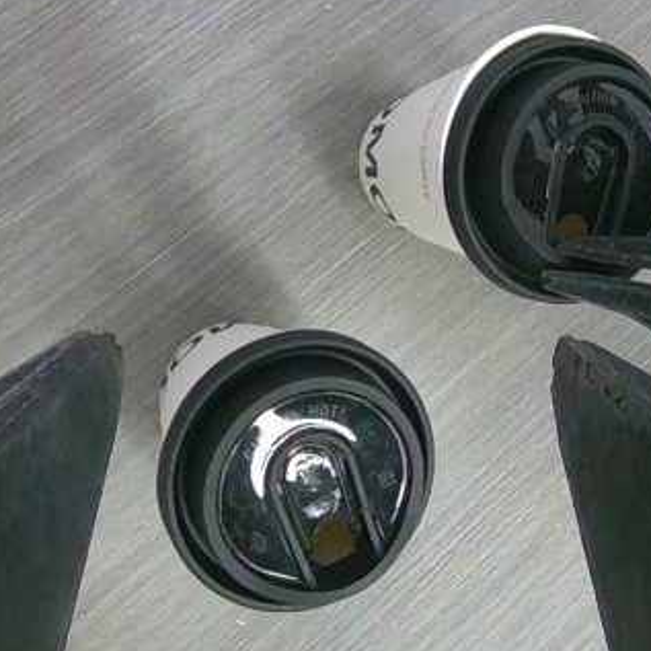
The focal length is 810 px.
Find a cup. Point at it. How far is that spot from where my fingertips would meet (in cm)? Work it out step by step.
Where the fingertips would meet: at (334, 347), depth ≈ 14.9 cm
Cup: at (298, 440), depth ≈ 23.8 cm
Ahead = object depth - fingertip depth = 23.8 - 14.9 = 8.9 cm
Right of the fingertips ≈ -1.3 cm
Down from the fingertips ≈ 3.8 cm
Total distance = √(ahead² + right² + down²) = √(8.9² + (-1.3)² + 3.8²) = 9.8 cm
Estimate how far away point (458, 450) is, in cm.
39.8
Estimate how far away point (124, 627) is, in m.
0.347
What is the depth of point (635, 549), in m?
0.107
